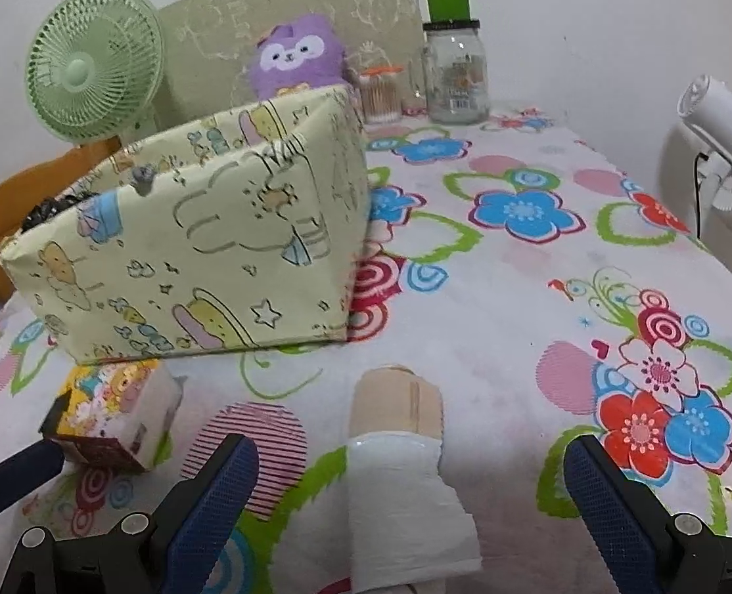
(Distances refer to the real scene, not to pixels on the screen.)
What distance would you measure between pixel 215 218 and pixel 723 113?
659mm

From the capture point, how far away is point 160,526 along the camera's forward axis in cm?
6.7

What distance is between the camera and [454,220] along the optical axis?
26.6cm

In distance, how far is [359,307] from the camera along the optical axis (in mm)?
212

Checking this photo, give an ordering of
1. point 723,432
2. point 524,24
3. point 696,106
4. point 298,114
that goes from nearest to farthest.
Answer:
point 723,432 → point 298,114 → point 696,106 → point 524,24

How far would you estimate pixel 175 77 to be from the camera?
1.853ft

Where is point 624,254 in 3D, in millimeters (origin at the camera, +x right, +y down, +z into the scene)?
(155, -28, 209)

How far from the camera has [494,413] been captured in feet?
0.476

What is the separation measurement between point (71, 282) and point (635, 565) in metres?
0.242

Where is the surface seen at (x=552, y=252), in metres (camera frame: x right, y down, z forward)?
(0.110, -0.028, 0.222)

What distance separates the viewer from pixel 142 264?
0.534 feet

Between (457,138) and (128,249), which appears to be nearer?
(128,249)

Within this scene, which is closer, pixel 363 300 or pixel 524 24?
pixel 363 300

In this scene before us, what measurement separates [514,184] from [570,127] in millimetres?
415

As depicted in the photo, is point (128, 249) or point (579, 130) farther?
point (579, 130)

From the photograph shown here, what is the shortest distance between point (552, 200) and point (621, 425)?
0.652ft

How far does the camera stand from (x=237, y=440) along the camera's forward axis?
0.105 m

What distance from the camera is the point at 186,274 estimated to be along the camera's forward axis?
6.56 inches

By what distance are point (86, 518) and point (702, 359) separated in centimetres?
29.7

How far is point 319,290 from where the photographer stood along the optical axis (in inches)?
6.70

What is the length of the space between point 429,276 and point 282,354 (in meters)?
0.090

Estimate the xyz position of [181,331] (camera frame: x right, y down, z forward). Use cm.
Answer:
(-9.3, 1.6, 18.8)

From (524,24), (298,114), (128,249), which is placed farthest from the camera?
(524,24)
